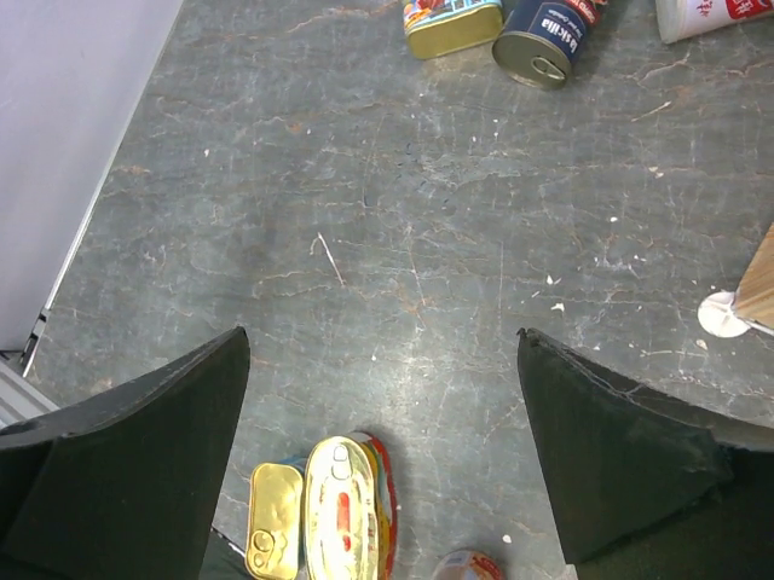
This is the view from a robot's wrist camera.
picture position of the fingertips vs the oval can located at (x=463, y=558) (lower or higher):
higher
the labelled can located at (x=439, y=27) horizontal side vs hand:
right
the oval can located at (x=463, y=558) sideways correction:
6 centimeters right
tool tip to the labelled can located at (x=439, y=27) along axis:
40 centimeters
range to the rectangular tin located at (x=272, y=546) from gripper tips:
36 centimeters
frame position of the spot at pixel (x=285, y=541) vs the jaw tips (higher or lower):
lower
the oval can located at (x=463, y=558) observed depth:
38 centimeters
